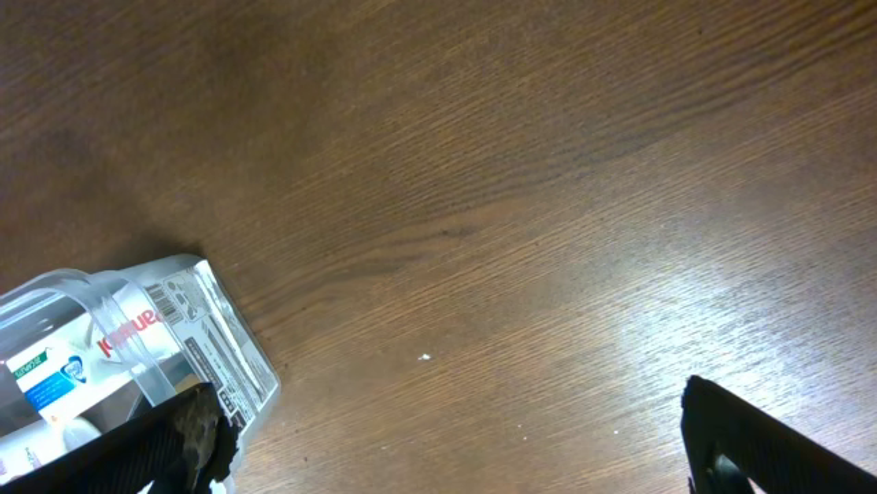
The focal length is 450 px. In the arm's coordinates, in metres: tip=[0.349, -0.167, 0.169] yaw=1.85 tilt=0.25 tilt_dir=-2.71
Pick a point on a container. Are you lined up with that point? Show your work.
Container: pixel (129, 334)
Spot straight below the gripper: (447, 251)
Offset right in the image ≈ -0.135 m
Offset up in the image ≈ -0.021 m
Image right, in the arm's axes = (cos(yaw), sin(yaw)) = (cos(1.85), sin(1.85)) = (-0.276, 0.961)
Image up, in the arm's axes = (-sin(yaw), cos(yaw)) = (-0.961, -0.276)
Move = offset right * image right + offset up * image up = -0.135 * (-0.276, 0.961) + (-0.021) * (-0.961, -0.276) = (0.057, -0.124) m
Goal = tip + move = (0.349, -0.167) + (0.057, -0.124) = (0.406, -0.291) m
Length of the move = sqrt(0.057^2 + (-0.124)^2) = 0.136 m
Lined up (within 0.02 m)? 0.136 >= 0.02, so no
